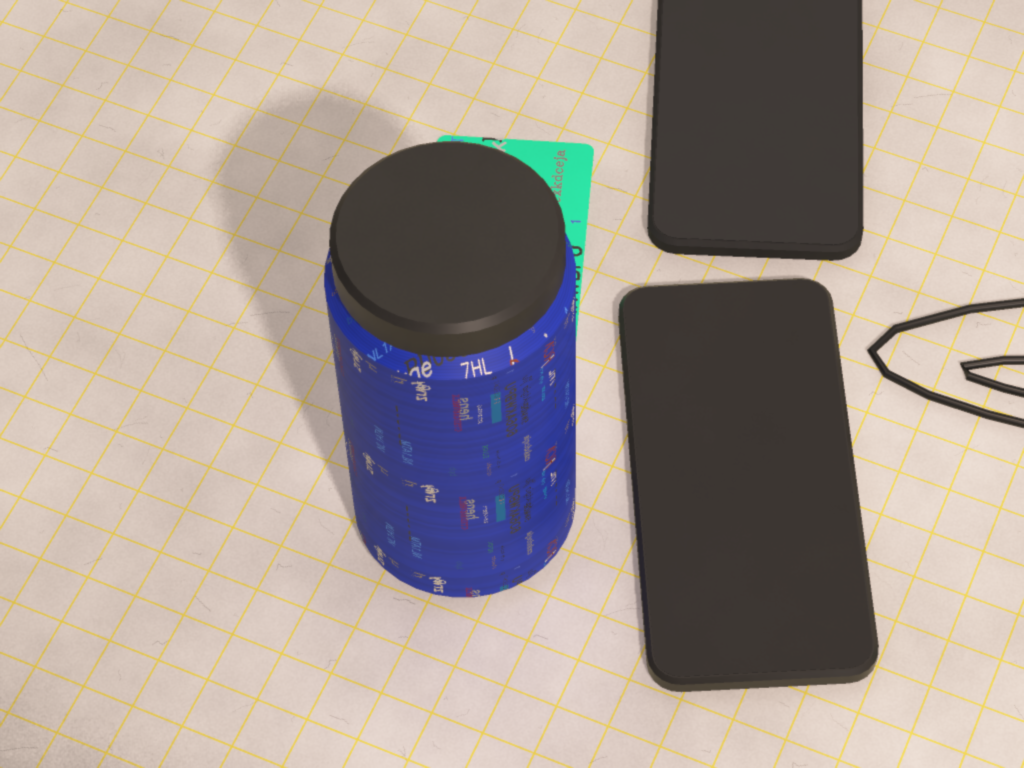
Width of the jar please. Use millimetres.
68 mm
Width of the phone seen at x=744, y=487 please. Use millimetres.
70 mm
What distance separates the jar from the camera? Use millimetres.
741 mm
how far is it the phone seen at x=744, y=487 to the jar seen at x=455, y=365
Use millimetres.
155 mm
